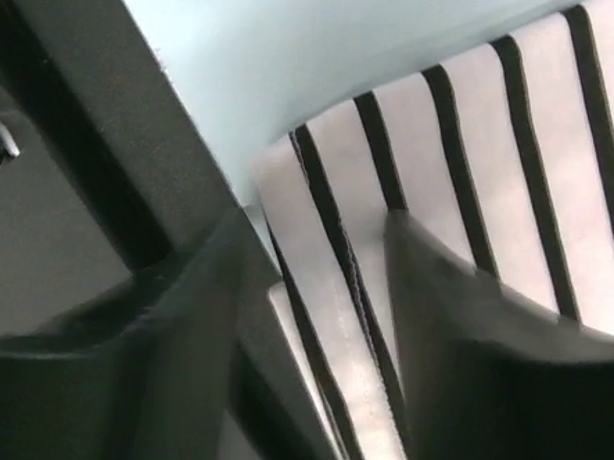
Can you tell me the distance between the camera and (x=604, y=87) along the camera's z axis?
0.15m

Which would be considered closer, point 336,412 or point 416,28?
point 416,28

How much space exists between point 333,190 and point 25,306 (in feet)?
0.35

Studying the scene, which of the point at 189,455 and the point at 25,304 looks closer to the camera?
the point at 189,455

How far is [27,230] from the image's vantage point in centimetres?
17.1

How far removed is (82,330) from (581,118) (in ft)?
0.48

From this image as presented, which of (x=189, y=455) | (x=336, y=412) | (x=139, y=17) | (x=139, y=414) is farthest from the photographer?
(x=336, y=412)

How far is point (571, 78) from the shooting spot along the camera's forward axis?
0.15 meters

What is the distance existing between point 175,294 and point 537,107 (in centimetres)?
11.9

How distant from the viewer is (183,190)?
170 millimetres

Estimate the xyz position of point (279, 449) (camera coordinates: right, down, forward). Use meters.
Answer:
(-0.010, 0.078, 0.196)

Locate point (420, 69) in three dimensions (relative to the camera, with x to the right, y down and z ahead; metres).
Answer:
(0.033, -0.047, 0.157)

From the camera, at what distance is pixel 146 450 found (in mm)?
76

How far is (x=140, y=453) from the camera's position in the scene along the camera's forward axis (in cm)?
7.5

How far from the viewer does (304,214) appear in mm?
170

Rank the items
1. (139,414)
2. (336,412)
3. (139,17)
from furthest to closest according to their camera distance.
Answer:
(336,412)
(139,17)
(139,414)

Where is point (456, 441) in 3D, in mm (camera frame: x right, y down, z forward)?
(23, 33, 85)

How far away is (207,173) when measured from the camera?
16.8cm

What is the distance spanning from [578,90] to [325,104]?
0.07 meters

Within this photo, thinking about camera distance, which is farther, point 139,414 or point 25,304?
point 25,304

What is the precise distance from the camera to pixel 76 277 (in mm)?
175

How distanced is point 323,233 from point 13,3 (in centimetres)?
11.6

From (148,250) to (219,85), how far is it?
0.06 metres
